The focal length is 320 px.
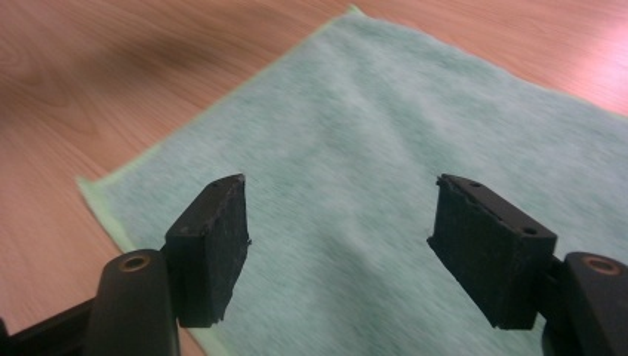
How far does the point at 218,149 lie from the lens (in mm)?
186

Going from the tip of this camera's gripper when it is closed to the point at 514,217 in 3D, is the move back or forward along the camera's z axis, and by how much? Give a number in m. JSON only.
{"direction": "back", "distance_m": 0.040}

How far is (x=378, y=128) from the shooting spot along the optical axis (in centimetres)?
19.4

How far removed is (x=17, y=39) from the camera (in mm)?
266

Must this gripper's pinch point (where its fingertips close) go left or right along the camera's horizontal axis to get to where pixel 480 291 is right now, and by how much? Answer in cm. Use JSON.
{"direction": "right", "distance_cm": 3.1}

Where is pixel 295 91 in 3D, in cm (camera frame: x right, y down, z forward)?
(-1.2, -5.8, 21.6)

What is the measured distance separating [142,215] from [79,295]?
0.138ft

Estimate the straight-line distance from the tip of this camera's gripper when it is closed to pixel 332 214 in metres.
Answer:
0.048

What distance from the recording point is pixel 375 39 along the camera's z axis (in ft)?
0.829

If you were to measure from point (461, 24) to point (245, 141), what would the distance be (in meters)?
0.208

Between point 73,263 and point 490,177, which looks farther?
point 490,177

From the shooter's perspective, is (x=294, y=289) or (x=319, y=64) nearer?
(x=294, y=289)

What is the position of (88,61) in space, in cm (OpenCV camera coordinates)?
(-17.2, -8.8, 24.4)

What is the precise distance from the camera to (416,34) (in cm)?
25.6

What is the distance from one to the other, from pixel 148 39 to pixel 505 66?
27.6 cm

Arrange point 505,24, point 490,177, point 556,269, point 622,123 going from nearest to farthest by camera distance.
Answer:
point 556,269
point 490,177
point 622,123
point 505,24

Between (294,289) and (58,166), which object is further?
(58,166)

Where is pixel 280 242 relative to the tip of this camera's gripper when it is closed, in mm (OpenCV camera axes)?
(-24, 24, 38)

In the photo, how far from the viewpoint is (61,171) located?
0.587 ft

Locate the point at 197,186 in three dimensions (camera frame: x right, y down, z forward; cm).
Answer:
(-6.1, 0.5, 17.1)

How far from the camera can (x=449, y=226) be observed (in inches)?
3.51

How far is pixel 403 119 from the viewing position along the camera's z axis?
198 mm

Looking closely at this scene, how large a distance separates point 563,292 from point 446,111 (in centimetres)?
15.9

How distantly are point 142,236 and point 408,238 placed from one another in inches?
4.95

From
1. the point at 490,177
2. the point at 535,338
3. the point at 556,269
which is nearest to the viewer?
the point at 556,269

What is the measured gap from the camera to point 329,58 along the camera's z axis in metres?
0.238
